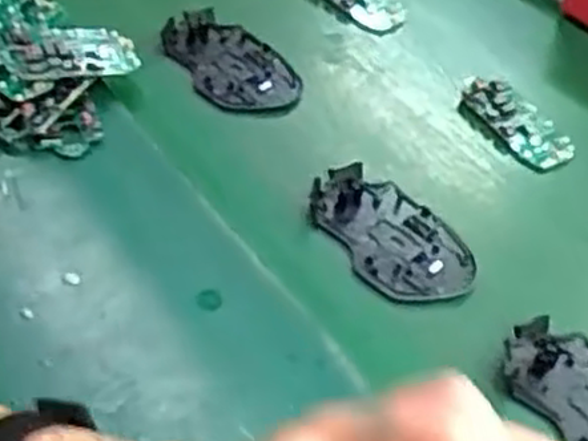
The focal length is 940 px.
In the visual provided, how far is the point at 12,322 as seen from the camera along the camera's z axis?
53.9 cm

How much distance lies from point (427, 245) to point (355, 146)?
0.103m

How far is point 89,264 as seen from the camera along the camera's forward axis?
0.570 m

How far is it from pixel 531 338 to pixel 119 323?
0.797ft

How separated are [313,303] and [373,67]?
0.245 metres

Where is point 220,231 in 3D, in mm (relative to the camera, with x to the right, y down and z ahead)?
(-46, 7, 587)

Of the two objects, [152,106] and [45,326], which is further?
[152,106]

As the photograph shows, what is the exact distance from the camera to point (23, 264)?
1.858 ft

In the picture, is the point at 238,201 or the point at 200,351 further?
the point at 238,201

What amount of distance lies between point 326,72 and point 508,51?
0.152 metres

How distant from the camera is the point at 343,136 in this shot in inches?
26.80

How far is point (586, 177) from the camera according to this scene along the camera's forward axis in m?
0.669

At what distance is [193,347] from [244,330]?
30 millimetres

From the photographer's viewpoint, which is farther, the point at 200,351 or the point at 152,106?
the point at 152,106

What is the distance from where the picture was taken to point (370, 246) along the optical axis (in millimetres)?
603

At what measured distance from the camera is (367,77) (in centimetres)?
72.8

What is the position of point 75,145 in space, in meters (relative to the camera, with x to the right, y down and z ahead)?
(-0.145, -0.050, 0.620)

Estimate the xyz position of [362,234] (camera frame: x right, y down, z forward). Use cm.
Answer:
(4.4, 0.9, 61.0)

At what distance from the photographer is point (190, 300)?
55.7 centimetres

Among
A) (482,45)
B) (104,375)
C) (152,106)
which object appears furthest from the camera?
(482,45)

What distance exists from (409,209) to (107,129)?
210 mm

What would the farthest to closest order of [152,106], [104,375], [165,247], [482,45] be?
[482,45] → [152,106] → [165,247] → [104,375]

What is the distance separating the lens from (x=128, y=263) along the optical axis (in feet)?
1.879
